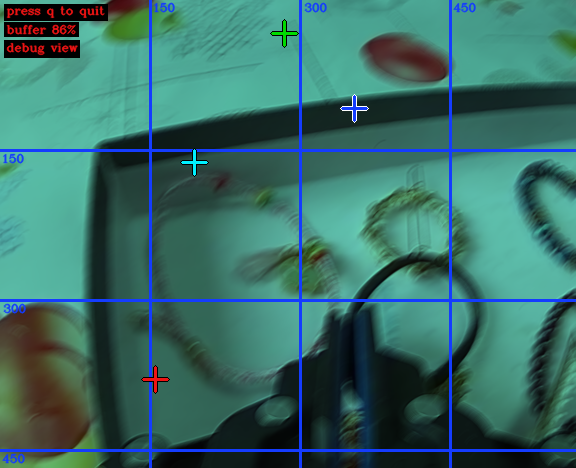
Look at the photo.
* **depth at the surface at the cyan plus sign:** 157 mm
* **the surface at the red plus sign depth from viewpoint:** 133 mm
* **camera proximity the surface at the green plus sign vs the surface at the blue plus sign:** the surface at the blue plus sign
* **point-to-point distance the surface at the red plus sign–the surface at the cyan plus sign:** 77 mm
